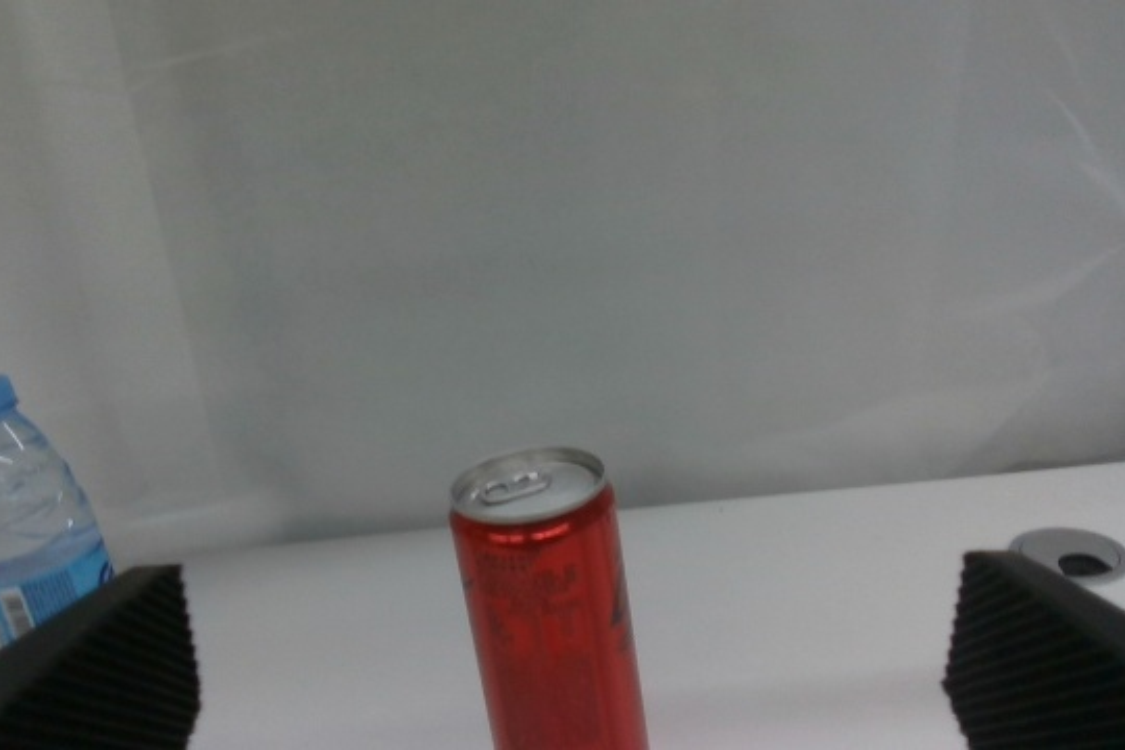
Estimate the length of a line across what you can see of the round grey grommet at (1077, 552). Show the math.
Real size ~ 4.7 cm
Edge pixels: (1035, 532), (1123, 574)
Size in the image = sqrt((1123 - 1035)**2 + (574 - 532)**2) = 98 px
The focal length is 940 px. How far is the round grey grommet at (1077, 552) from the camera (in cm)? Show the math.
Depth = focal length * real size / size in the image = 940 * 4.7 / 98 = 45.1 cm
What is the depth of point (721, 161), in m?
0.545
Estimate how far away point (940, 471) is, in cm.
61.4
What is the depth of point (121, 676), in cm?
10.2
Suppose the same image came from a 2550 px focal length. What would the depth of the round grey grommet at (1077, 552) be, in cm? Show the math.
Depth = focal length * real size / size in the image = 2550 * 4.7 / 98 = 122.3 cm
